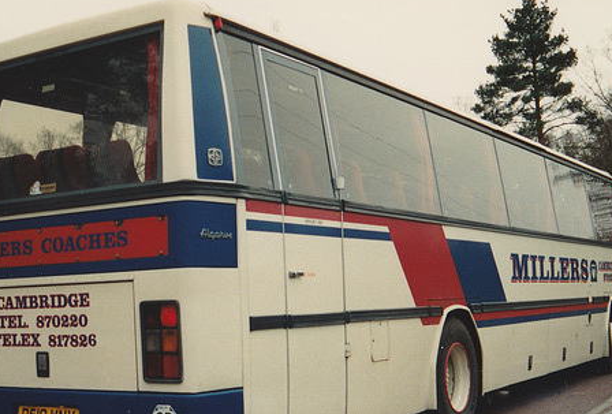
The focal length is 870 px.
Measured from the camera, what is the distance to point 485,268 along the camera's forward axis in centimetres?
980

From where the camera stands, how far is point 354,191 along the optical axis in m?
7.35

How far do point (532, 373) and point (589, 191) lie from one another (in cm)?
473

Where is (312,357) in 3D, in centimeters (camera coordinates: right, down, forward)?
(4, 109, 632)

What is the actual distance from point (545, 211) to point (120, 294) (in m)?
8.13

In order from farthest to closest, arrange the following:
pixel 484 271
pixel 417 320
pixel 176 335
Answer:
1. pixel 484 271
2. pixel 417 320
3. pixel 176 335

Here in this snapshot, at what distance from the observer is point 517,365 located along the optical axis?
10495 millimetres

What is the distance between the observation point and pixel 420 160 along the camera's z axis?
8.82 meters

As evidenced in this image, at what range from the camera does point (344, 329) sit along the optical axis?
678cm

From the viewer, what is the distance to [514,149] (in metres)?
11.7

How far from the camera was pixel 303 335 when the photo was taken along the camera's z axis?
6.24m

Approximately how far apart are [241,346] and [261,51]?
2.19 metres

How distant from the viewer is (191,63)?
5.71m

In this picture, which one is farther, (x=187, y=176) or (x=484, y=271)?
(x=484, y=271)

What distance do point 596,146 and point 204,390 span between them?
36.9 m

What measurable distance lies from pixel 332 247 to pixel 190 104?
1783mm

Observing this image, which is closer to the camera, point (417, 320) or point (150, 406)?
point (150, 406)

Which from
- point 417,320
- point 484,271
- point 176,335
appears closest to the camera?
point 176,335

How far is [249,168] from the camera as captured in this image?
5.98 meters

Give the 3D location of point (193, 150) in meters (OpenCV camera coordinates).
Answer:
(-0.72, -0.36, 5.52)

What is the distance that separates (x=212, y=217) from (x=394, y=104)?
11.7 feet

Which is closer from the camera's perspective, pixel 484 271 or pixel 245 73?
pixel 245 73

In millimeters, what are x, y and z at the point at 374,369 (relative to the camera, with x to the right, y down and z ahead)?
(567, 1337, 7208)
